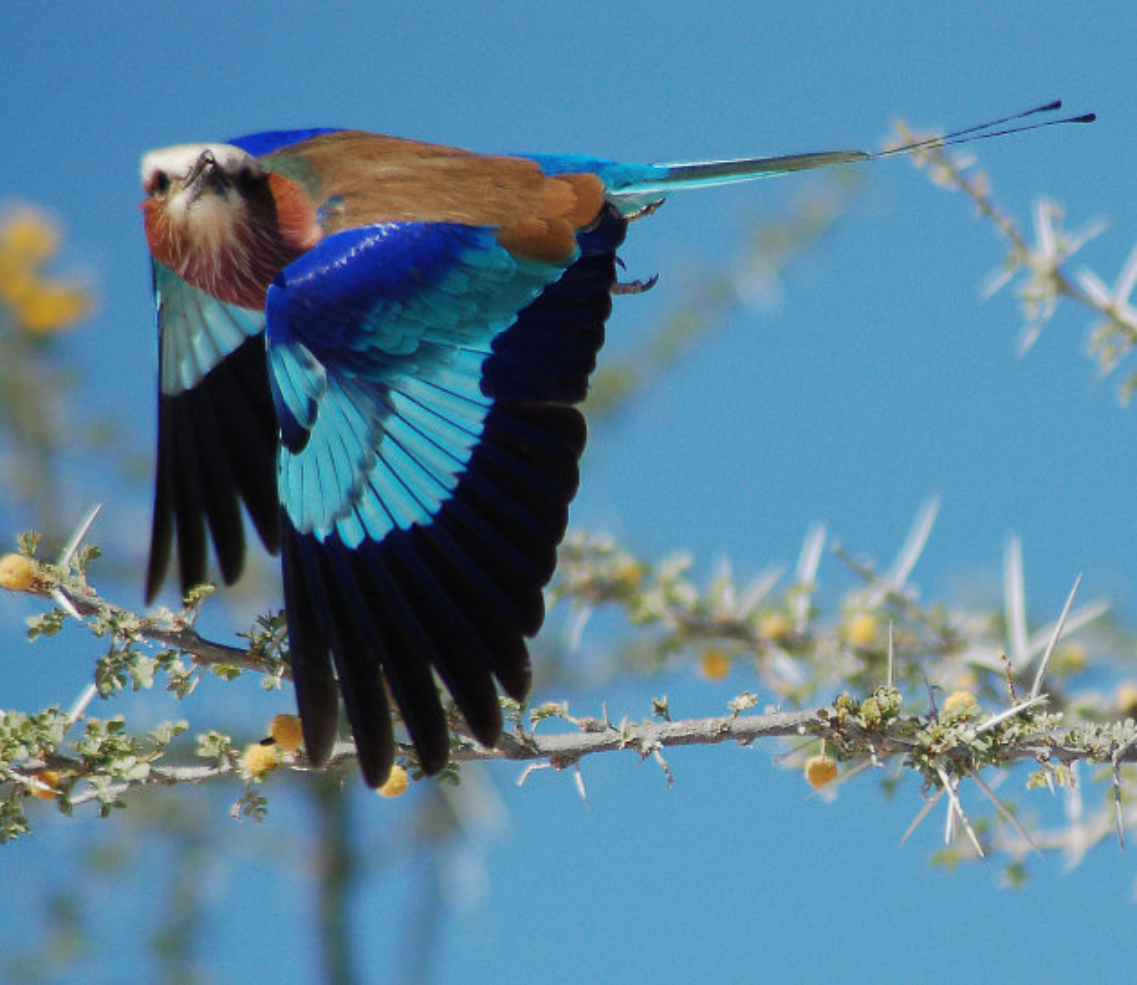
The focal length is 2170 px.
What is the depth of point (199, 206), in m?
0.806
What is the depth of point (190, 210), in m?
0.808
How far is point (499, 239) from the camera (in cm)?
76.6
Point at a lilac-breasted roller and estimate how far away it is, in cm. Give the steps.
Location: (388, 401)
Endpoints: (367, 776), (417, 141)
Apparent span = √((417 − 367)² + (776 − 141)²) = 637 px
True span ≈ 22.0 cm
Depth = focal length × true span ÷ apparent span = 2170 × 22.0 ÷ 637 = 74.9 cm
